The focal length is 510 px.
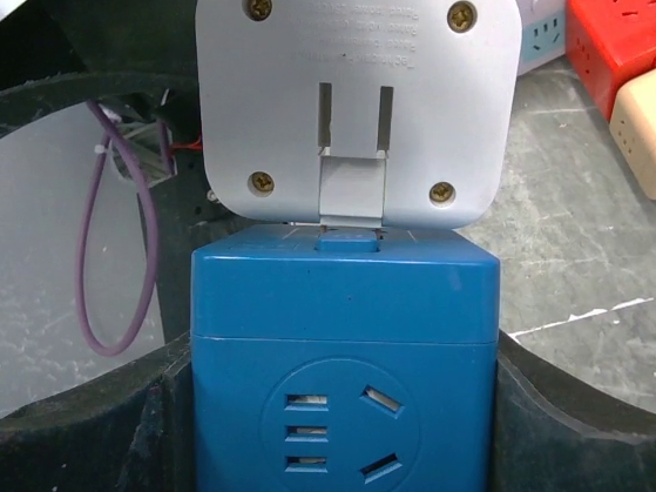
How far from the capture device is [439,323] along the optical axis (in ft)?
0.302

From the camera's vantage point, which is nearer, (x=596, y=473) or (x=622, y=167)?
(x=596, y=473)

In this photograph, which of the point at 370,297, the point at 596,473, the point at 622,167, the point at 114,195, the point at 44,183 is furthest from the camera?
the point at 44,183

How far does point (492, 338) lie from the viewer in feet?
0.302

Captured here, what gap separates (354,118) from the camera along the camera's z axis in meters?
0.109

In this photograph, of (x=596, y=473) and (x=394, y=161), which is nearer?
(x=596, y=473)

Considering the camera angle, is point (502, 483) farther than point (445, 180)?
No

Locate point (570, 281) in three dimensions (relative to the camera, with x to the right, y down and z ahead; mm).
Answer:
(155, 22, 311)

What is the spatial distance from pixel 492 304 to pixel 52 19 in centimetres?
12.4

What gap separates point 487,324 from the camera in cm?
9.2

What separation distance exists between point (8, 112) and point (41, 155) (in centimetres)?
41.9

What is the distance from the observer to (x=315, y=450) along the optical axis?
96 millimetres

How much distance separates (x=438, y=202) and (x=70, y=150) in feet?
1.539

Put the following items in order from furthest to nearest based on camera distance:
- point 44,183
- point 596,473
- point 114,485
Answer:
point 44,183, point 114,485, point 596,473

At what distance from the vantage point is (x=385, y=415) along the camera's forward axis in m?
0.094

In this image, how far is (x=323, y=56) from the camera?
10.6cm

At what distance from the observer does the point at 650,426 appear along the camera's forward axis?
0.059 metres

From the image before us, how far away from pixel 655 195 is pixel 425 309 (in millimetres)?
267

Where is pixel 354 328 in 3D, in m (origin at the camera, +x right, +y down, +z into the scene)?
(0.005, 0.015, 0.093)

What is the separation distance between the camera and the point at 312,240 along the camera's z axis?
11.2cm

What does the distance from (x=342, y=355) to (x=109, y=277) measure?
15.82 inches

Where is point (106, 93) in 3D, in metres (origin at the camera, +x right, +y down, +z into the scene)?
(-0.058, -0.040, 0.140)

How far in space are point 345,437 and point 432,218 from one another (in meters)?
0.051
